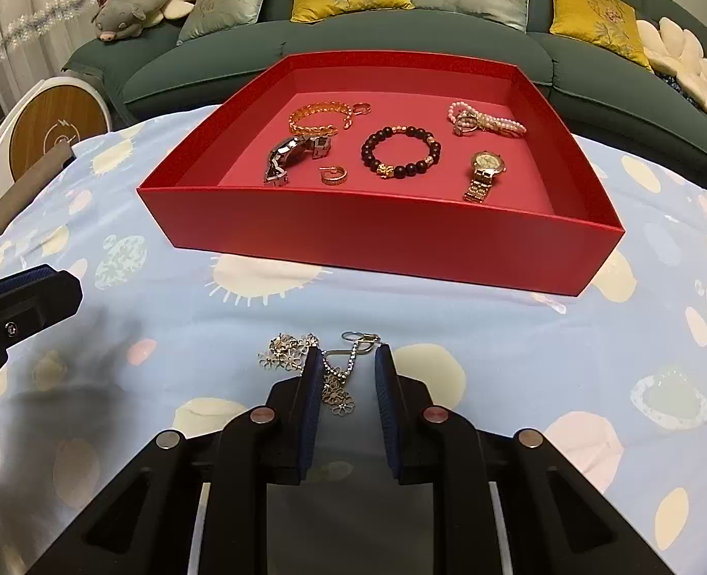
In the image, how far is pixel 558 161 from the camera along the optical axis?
0.16 m

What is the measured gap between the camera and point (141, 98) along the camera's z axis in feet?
2.58

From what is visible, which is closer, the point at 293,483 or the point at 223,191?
the point at 293,483

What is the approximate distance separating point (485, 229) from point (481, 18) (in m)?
1.07

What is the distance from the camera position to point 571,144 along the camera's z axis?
5.45 inches

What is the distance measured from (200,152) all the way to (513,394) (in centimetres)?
22.8

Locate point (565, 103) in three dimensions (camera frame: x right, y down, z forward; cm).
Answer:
(54.2, -45.5, 56.4)

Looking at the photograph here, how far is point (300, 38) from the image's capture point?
64.9cm

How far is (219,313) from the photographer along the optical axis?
148 millimetres

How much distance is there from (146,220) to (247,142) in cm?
10.5

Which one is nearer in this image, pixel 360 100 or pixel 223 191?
pixel 223 191

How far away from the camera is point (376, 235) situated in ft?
0.43

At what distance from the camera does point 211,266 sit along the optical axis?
0.541ft

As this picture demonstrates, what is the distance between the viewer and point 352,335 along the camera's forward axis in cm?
13.6

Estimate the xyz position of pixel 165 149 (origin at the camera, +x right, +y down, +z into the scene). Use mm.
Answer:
(-196, -143, 264)

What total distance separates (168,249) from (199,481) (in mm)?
159

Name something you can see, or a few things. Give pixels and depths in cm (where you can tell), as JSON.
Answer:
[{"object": "amber bracelet", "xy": [316, 118]}, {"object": "hoop earring", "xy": [332, 174]}, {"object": "gold watch", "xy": [485, 172], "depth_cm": 17.7}, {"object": "dark watch", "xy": [290, 156], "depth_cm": 21.8}, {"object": "red tray", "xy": [378, 236], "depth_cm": 13.1}, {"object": "silver flower-link necklace", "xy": [336, 395]}]

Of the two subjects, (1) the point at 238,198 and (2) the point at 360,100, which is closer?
(1) the point at 238,198
